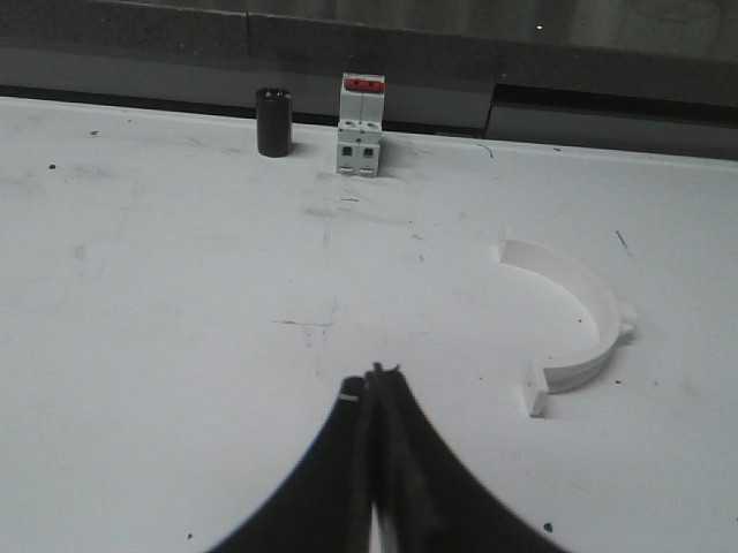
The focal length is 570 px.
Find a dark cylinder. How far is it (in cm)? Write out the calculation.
Location: (272, 100)
Opposite edges: (273, 89), (273, 156)
Apparent span = 156 - 89 = 67 px
Physical span ≈ 5.5 cm
Distance = focal length × physical span / apparent span = 570 × 5.5 / 67 = 46.8 cm
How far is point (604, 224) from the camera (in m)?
0.456
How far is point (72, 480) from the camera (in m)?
0.248
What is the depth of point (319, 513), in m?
0.069
